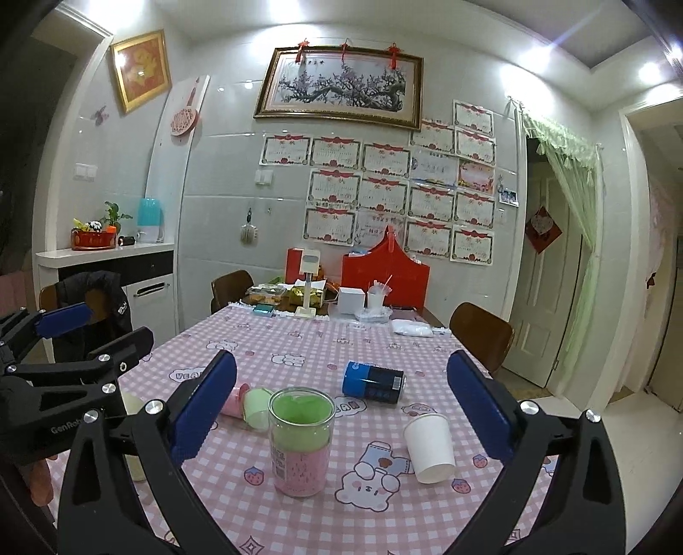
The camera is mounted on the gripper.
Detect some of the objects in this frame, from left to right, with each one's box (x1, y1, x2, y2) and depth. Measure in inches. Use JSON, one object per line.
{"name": "brown chair", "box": [211, 270, 254, 314], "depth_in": 43.0}
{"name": "pink paper cup", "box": [220, 383, 250, 419], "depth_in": 13.5}
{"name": "green paper cup", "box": [243, 388, 273, 431], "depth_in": 13.7}
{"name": "framed blossom painting", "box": [254, 46, 423, 130], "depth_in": 49.1}
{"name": "clear glass cup", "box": [269, 387, 335, 497], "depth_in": 10.1}
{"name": "white square box", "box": [337, 287, 365, 315], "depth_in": 40.4}
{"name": "blue and black can", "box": [342, 361, 405, 404], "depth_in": 17.8}
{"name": "white plastic packet", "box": [354, 306, 392, 324], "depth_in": 37.0}
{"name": "white paper cup", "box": [367, 292, 385, 309], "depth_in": 41.0}
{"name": "white plastic packet", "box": [391, 319, 433, 337], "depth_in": 34.1}
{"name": "white paper cup", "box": [403, 413, 456, 484], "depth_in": 11.6}
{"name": "brown chair", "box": [449, 302, 514, 374], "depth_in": 32.8}

